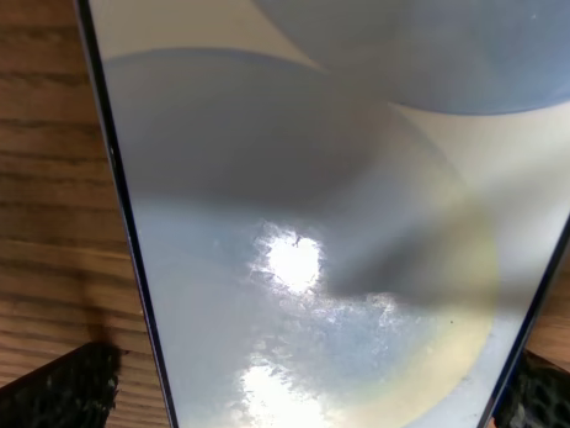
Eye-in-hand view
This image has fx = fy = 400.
Query: State the distance between the gripper fingertips and the phone. (in millimeters) Just the number.
Result: 56
